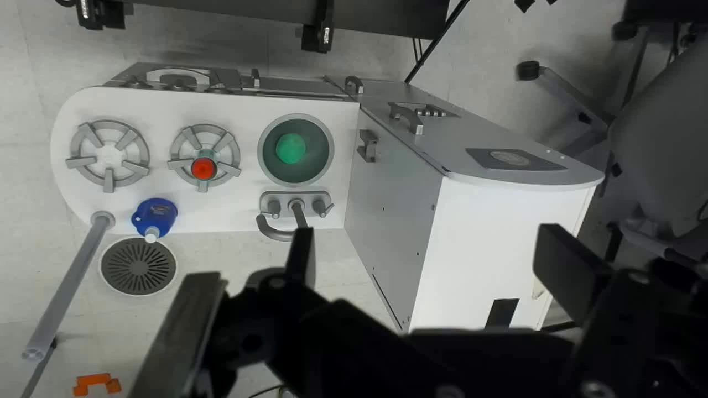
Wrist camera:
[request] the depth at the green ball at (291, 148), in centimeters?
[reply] Somewhere near 86.0 cm.
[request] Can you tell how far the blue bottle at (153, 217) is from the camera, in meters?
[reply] That's 0.798 m.
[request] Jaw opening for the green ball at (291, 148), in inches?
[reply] roughly 2.5 in
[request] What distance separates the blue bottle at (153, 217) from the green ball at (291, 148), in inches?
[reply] I get 12.0 in.
